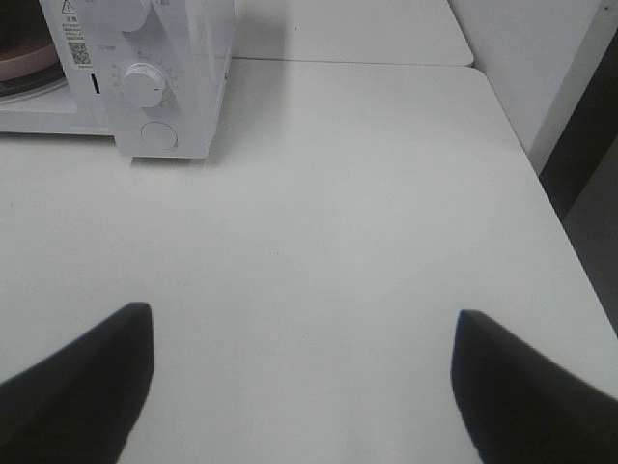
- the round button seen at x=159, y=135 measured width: 36mm
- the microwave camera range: 439mm
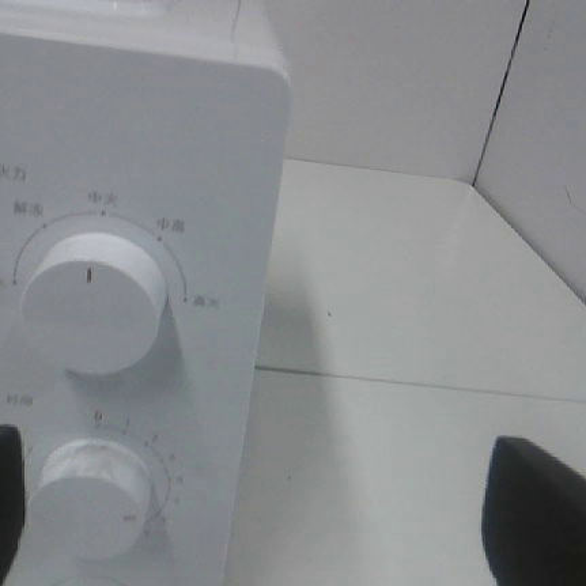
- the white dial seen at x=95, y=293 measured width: 35mm
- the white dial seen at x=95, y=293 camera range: 179mm
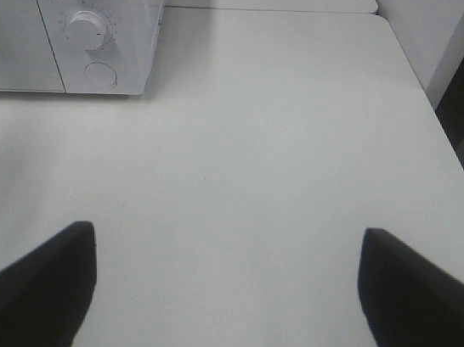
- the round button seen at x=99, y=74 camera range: 493mm
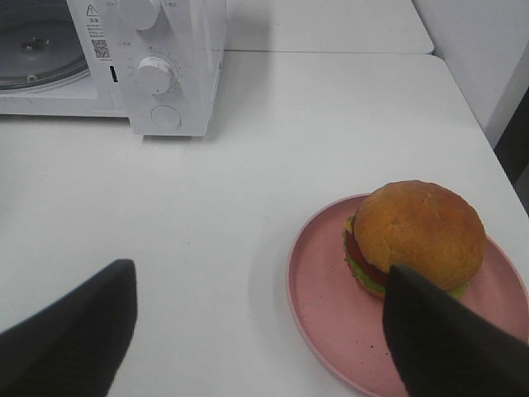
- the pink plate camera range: 357mm
